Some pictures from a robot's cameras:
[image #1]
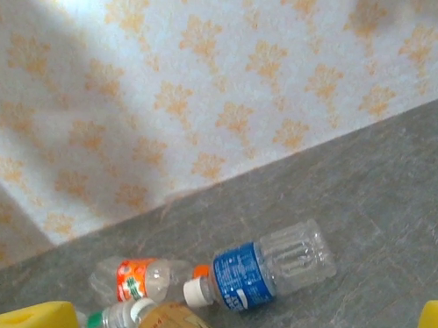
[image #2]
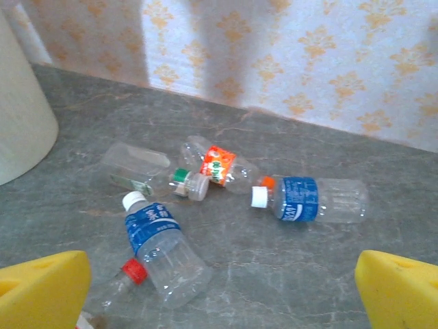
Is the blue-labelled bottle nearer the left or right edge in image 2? right
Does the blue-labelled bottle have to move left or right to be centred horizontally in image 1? left
